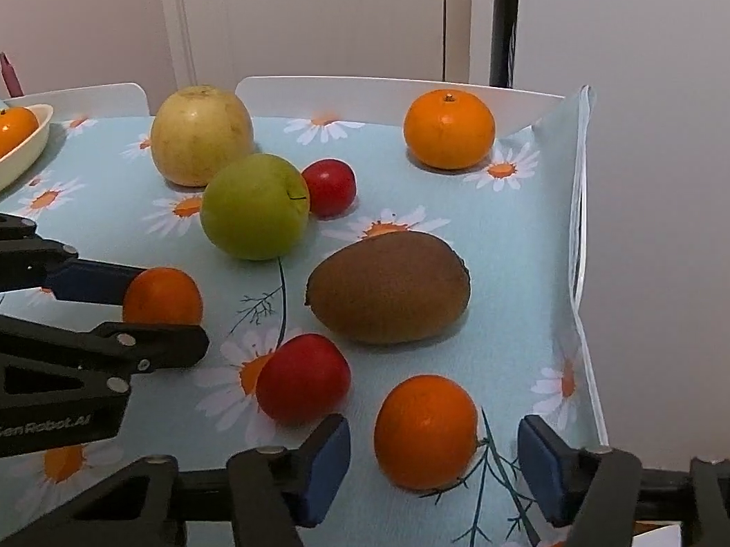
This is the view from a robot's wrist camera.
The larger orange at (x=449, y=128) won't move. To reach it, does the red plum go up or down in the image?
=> Up.
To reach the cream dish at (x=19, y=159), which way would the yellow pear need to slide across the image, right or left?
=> Left.
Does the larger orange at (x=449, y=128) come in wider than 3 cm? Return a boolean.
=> True
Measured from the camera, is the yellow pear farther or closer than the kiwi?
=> Farther.
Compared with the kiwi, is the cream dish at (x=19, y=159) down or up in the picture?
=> Up.
